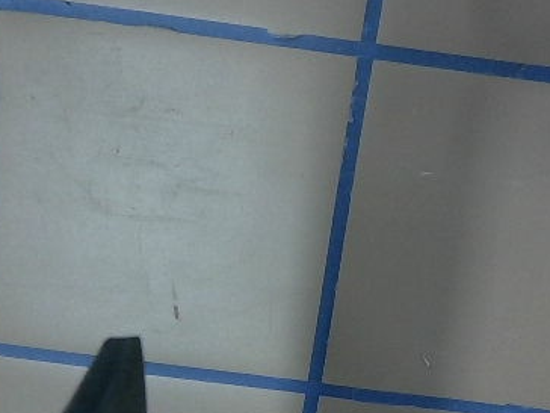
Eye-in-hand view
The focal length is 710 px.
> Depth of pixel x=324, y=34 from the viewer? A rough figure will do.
17 inches
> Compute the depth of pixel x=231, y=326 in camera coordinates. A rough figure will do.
19 inches
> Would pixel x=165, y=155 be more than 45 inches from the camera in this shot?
no
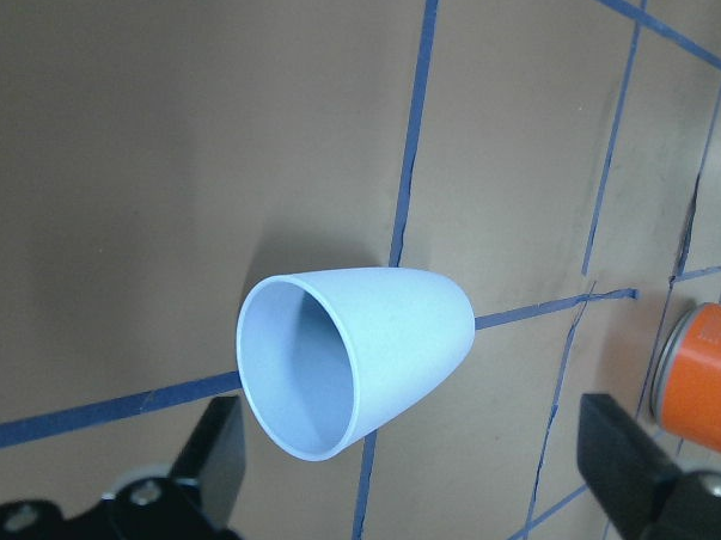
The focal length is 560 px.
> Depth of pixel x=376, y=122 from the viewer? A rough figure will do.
11 inches
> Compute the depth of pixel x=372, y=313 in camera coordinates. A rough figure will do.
9 inches
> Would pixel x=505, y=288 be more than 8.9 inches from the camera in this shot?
yes
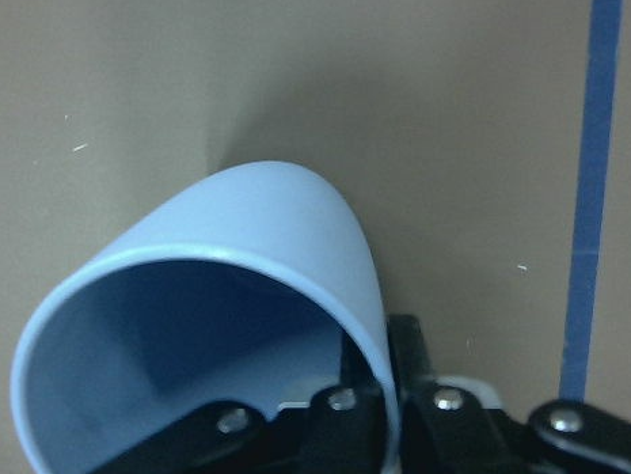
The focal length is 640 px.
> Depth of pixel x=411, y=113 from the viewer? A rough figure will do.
8 inches
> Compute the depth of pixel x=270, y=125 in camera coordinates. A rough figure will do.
9 inches
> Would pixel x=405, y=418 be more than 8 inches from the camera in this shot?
no
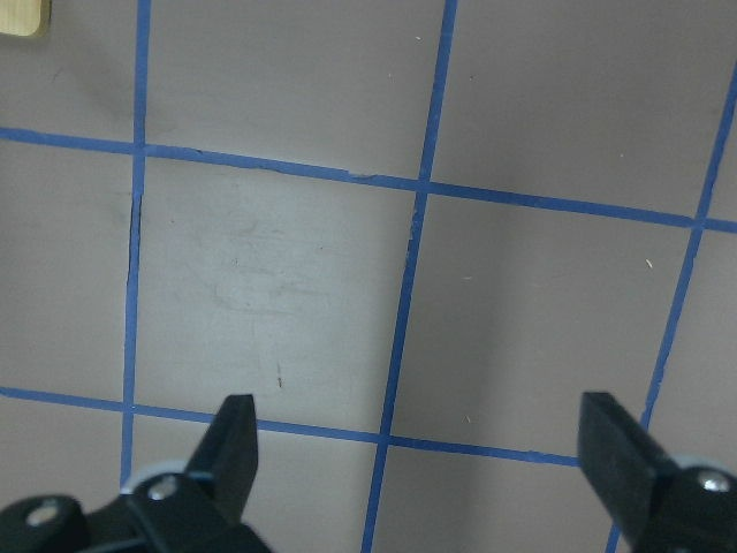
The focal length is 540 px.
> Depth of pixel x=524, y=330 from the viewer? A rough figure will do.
19 inches
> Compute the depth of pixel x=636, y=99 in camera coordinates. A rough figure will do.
17 inches
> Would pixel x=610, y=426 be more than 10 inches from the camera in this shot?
no
